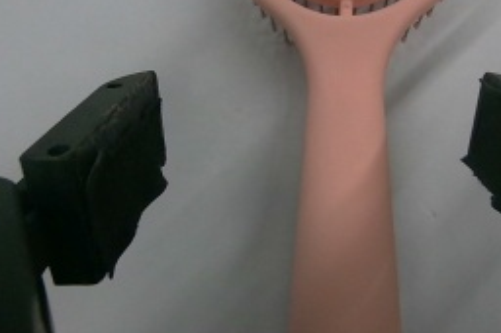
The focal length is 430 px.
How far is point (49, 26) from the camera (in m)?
0.142
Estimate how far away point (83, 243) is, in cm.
7.1
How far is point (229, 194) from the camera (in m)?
0.130
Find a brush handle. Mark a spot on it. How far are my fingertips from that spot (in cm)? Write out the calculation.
Where the fingertips would meet: pixel (327, 123), depth ≈ 11.2 cm
Brush handle: pixel (345, 290), depth ≈ 8.6 cm
Forward = object depth - fingertip depth = 8.6 - 11.2 = -2.6 cm
Right of the fingertips ≈ 0.1 cm
Down from the fingertips ≈ 3.3 cm
Total distance = sqrt(forward^2 + right^2 + down^2) = sqrt((-2.6)^2 + 0.1^2 + 3.3^2) = 4.2 cm
